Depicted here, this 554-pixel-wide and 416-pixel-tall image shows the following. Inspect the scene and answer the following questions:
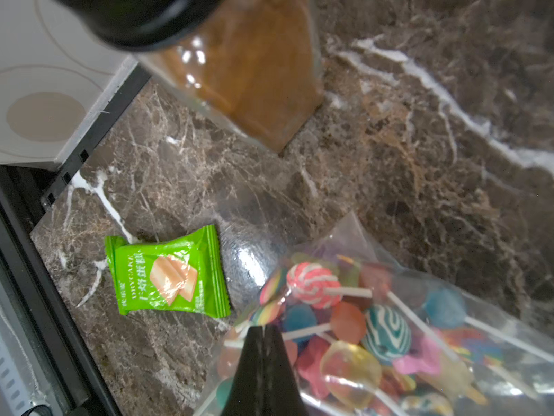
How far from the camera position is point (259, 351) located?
3.10 inches

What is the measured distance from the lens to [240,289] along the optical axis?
144 millimetres

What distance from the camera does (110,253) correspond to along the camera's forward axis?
146 mm

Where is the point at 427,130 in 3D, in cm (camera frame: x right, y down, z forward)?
(7.0, -3.4, 11.5)

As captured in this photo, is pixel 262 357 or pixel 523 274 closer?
pixel 262 357

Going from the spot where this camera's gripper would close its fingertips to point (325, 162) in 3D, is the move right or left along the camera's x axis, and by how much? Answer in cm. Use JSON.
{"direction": "right", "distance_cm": 3.2}

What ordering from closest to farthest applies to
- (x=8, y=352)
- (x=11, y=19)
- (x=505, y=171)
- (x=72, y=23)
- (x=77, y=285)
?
(x=505, y=171), (x=11, y=19), (x=72, y=23), (x=77, y=285), (x=8, y=352)

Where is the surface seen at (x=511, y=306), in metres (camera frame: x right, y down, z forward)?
(0.105, 0.041, 0.112)

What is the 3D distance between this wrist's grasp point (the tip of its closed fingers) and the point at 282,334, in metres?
0.009

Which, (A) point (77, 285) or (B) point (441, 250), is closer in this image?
(B) point (441, 250)

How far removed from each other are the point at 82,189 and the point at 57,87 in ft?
0.28

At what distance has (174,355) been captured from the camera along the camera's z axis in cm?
16.0

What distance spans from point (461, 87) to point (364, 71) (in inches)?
1.66

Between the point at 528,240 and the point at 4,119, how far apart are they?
13.82 inches

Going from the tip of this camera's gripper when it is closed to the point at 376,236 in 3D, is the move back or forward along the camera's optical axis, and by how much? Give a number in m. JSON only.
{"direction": "forward", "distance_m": 0.028}

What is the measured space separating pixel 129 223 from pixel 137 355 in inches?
3.73

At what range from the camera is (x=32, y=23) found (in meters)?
0.14

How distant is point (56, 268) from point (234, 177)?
0.18 metres

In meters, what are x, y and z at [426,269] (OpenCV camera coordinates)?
(0.072, 0.028, 0.119)

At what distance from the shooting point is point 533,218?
108 millimetres

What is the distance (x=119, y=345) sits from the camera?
0.17 meters

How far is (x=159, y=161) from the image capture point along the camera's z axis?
0.498ft

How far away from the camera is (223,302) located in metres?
0.14

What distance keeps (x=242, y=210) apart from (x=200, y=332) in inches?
3.30

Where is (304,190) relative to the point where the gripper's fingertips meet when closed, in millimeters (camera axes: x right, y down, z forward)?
(22, -60, 36)

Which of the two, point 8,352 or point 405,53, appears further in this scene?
point 8,352

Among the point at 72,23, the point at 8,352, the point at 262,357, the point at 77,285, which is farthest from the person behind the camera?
the point at 8,352
